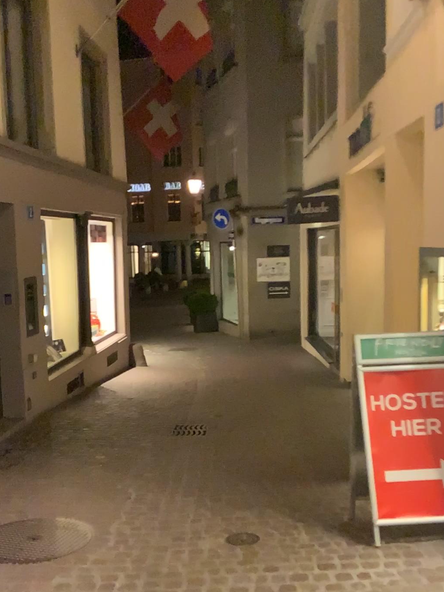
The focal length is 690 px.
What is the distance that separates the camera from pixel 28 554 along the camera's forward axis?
3824mm

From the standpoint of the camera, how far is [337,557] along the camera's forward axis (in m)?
3.68

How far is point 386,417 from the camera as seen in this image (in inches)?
156

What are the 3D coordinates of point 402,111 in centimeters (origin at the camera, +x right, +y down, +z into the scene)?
(124, -126, 480)

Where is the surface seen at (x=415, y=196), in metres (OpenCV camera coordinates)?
(1.37, -0.70, 4.91)

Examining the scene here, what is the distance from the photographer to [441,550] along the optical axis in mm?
3692

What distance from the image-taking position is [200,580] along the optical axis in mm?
3466

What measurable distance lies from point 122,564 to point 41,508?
1100 millimetres

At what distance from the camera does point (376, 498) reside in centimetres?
385

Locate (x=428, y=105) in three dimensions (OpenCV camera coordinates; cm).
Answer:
(132, -121, 446)

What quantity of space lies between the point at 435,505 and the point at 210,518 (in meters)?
1.41

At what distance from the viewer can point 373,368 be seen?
4.02 meters

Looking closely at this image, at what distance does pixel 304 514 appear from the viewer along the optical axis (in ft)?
14.4

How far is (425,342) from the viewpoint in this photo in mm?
4161
